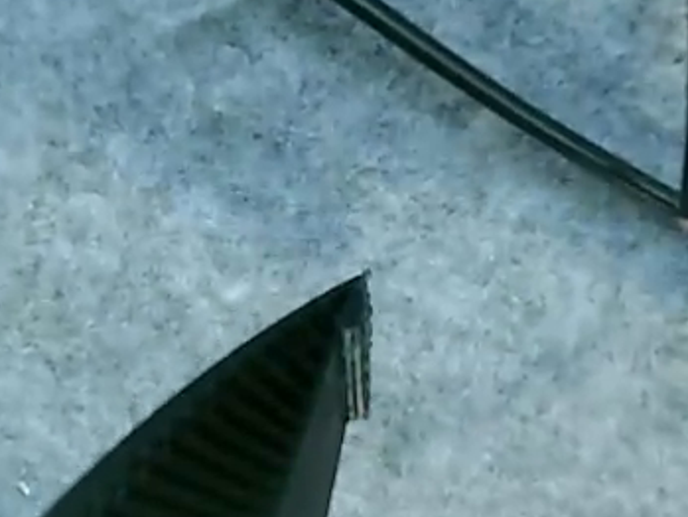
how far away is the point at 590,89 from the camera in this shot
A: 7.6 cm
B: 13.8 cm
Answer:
B
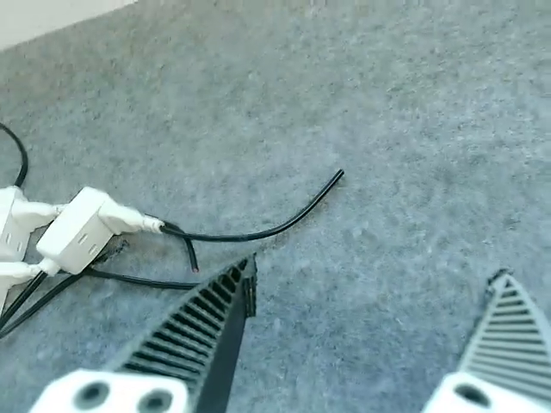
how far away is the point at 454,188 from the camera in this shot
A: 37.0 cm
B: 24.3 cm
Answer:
B
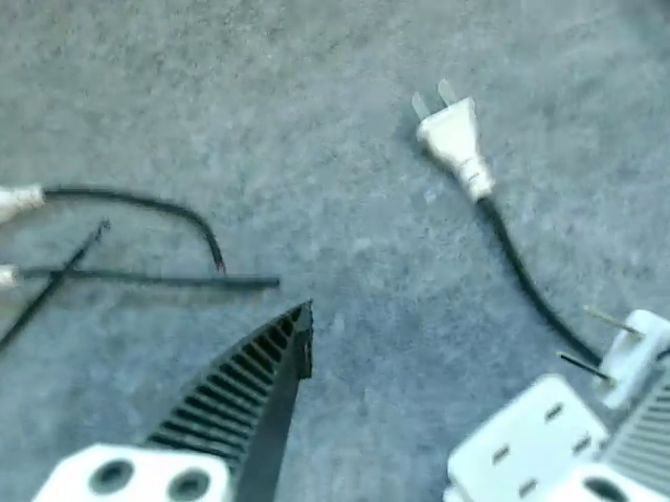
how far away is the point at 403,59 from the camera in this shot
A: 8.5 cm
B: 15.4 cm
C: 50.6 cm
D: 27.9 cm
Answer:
D
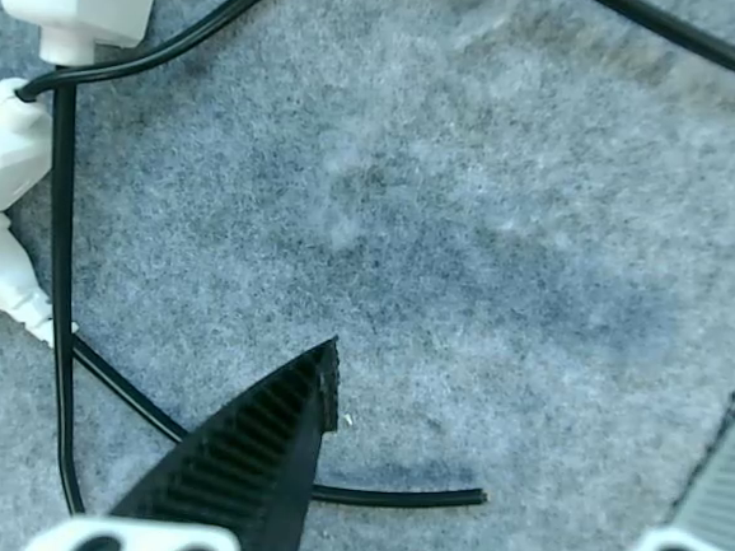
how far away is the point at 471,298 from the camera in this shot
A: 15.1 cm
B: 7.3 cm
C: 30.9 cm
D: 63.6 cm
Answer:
A
